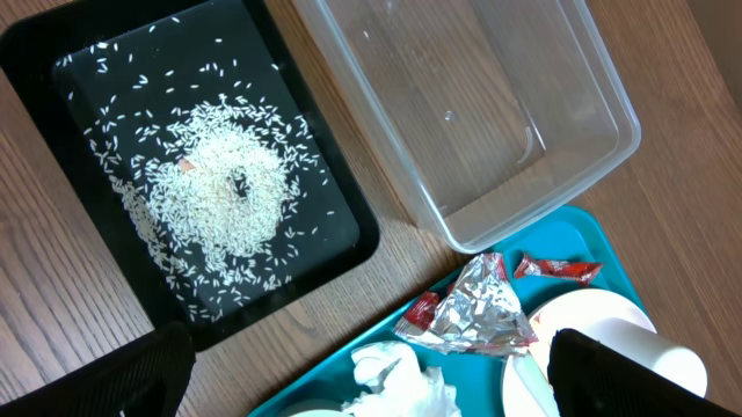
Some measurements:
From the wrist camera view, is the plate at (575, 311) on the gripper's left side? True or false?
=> false
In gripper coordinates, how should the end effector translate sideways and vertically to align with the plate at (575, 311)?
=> right: 20.1 cm and down: 18.1 cm
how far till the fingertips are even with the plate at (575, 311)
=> 21.8 cm
